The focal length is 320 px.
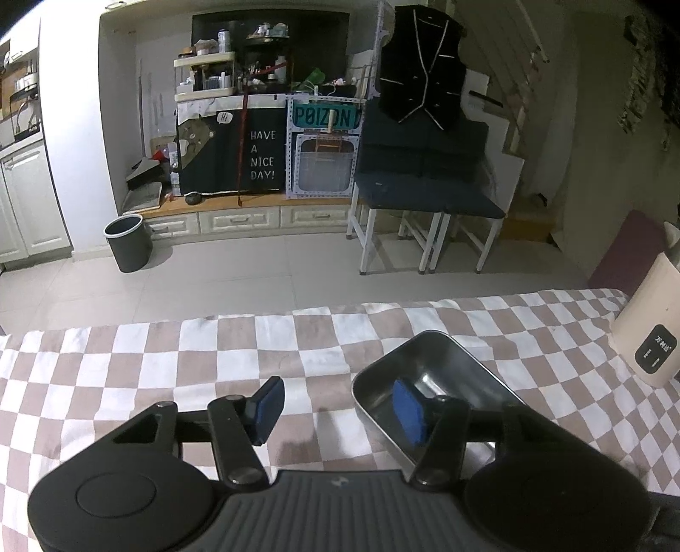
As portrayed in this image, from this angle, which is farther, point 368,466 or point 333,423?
point 333,423

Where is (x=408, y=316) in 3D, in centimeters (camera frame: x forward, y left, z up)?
(33.0, -7.2, -0.8)

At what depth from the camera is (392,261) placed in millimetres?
1777

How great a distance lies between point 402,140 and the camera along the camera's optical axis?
1.515 metres

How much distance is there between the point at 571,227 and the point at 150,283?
10.107 ft

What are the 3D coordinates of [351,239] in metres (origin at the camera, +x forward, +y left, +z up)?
(1.903, -0.072, 0.427)

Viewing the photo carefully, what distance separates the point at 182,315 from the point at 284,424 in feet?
4.248

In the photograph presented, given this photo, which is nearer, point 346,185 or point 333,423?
point 333,423

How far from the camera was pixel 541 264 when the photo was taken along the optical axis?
6.650 feet

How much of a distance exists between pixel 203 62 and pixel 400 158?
119.7cm

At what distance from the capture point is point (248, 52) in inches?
47.99

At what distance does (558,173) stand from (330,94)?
205.3cm

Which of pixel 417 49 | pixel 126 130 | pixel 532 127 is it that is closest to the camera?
pixel 417 49

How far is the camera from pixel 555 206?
87.97 inches

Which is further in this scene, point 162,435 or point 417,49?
point 417,49

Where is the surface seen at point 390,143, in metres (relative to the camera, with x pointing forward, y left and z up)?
(1.517, -0.274, 0.885)

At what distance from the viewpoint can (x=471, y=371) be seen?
0.248 m

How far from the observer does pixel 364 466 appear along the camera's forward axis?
0.701 ft

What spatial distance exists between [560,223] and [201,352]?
2.936 m

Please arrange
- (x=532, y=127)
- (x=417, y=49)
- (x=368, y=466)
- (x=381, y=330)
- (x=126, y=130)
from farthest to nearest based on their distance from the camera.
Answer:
(x=532, y=127) > (x=126, y=130) > (x=417, y=49) > (x=381, y=330) > (x=368, y=466)

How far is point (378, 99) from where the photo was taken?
1.350 m

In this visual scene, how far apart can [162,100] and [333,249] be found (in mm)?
1504

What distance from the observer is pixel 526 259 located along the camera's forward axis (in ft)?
6.689
